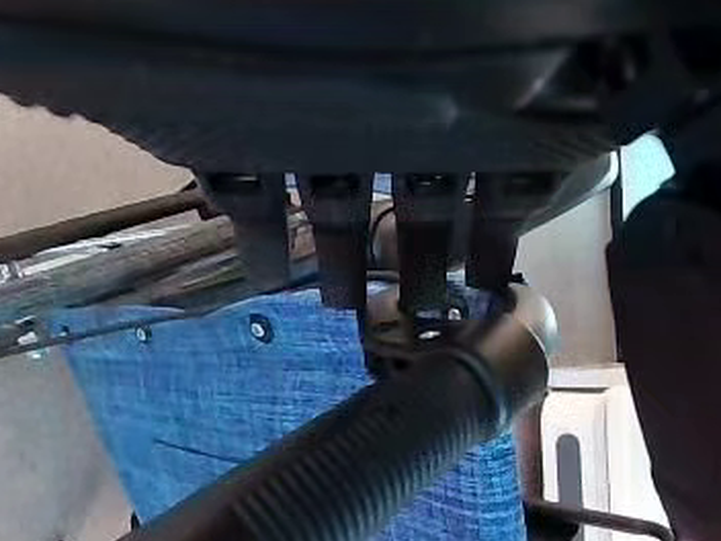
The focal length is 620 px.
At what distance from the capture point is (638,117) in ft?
0.21

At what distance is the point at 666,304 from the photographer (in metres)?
0.07

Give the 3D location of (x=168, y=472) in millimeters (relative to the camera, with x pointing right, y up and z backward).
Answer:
(-132, -139, -415)

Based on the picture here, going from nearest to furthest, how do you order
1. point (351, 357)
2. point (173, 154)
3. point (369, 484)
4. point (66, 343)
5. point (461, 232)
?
1. point (173, 154)
2. point (369, 484)
3. point (461, 232)
4. point (351, 357)
5. point (66, 343)

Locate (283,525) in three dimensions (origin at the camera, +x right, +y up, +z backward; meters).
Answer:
(-0.013, -0.042, -0.097)

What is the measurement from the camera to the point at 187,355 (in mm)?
368

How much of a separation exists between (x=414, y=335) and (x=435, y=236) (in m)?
0.03

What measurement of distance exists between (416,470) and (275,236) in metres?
0.06

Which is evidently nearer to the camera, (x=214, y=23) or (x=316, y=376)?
(x=214, y=23)

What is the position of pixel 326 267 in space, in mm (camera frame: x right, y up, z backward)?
(-7, 0, -137)

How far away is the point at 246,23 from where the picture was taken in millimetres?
54

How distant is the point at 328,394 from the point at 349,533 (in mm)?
185

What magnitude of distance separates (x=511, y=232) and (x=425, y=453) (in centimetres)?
5.2

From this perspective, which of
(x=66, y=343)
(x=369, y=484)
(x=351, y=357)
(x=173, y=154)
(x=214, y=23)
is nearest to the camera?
(x=214, y=23)

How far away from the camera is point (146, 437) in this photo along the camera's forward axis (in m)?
0.42

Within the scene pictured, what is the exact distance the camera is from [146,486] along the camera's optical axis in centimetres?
44.7

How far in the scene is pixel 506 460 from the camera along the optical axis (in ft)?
0.73

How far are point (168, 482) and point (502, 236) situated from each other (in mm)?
362

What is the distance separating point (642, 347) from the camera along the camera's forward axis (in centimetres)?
7.7

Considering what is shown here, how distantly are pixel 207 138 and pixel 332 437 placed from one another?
2.38 inches

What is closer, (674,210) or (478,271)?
(674,210)

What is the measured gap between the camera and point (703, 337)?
0.220 feet

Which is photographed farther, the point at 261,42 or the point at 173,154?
the point at 173,154
